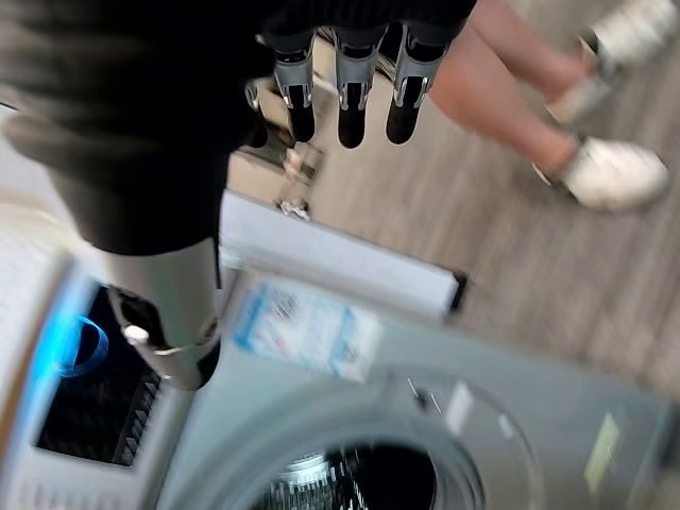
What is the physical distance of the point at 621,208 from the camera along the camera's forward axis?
0.626 metres

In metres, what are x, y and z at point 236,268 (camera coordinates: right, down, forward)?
(-0.083, -0.004, 0.309)

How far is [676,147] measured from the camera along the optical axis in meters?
0.593

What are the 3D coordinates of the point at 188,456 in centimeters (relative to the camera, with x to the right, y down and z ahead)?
(-11.9, 15.8, 29.1)

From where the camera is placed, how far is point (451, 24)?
0.087m

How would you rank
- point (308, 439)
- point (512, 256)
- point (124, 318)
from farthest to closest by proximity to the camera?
1. point (512, 256)
2. point (308, 439)
3. point (124, 318)

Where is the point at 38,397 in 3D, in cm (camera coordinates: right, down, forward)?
(-23.1, 10.0, 26.8)

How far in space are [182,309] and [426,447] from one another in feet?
1.118

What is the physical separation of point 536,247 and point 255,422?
706mm

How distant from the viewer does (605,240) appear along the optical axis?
2.080ft

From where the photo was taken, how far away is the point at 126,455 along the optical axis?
280 mm

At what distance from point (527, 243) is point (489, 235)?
94 mm

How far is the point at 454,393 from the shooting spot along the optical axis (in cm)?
34.8

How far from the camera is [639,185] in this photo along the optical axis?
0.584 metres

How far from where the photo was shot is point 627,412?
0.411 metres

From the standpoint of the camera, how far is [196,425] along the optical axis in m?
0.293

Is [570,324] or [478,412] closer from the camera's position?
[478,412]

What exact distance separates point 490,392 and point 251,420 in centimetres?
24.9

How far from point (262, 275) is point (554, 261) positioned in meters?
0.655

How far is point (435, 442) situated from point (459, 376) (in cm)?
7.1

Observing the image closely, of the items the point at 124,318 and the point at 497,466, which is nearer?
the point at 124,318

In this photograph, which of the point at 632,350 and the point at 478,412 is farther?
the point at 632,350

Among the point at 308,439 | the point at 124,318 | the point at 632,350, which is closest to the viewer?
the point at 124,318
